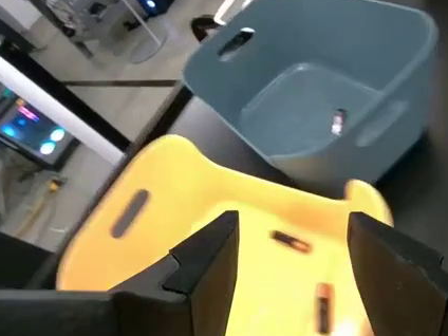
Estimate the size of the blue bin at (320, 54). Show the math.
Physical size ≈ 23.3 cm
Edges: (255, 150), (390, 4)
Size in the image = √((390 - 255)² + (150 - 4)²) = 199 px
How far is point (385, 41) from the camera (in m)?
0.356
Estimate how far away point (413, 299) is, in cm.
6.7
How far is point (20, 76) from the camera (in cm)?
142.3
